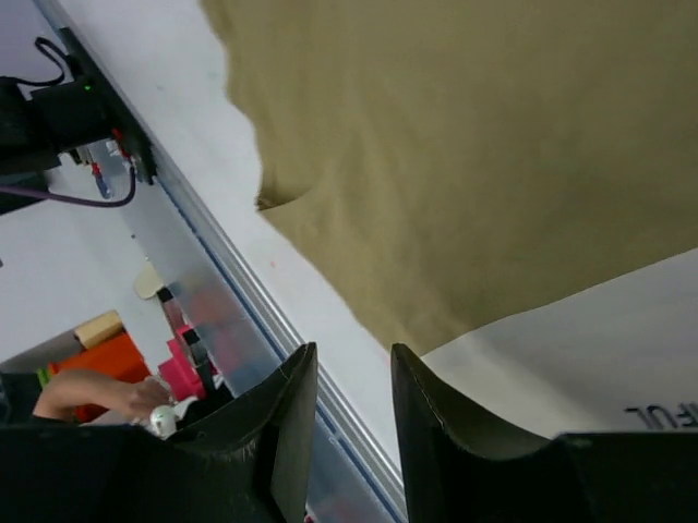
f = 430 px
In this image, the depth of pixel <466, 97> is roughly 108 millimeters.
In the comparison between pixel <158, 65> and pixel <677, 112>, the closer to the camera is pixel <677, 112>.
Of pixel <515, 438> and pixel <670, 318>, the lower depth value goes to pixel <515, 438>.
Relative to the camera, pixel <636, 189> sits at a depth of 87 millimeters.
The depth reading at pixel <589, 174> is 93 millimeters.
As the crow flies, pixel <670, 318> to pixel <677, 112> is 45 millimeters.
